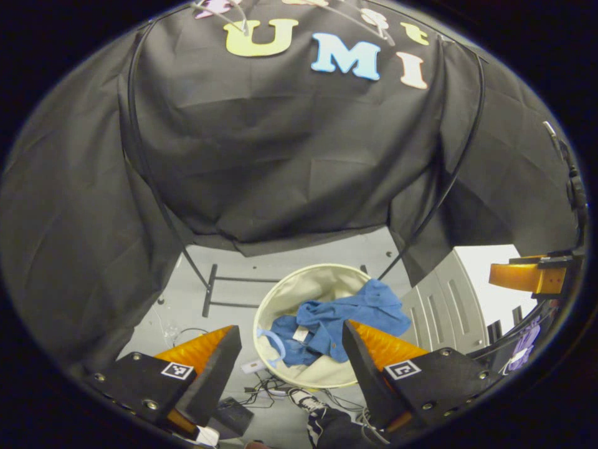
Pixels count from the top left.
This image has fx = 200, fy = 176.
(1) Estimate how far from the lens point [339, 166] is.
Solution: around 93.4 centimetres
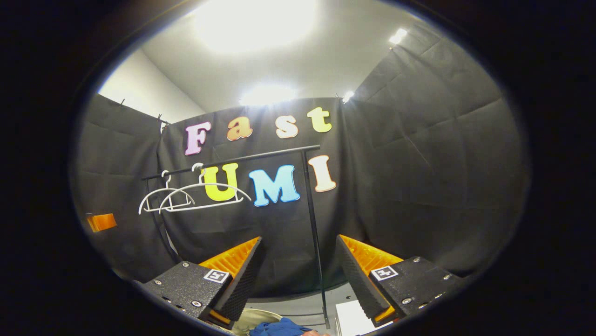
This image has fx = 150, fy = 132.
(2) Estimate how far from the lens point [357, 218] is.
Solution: around 105.2 centimetres
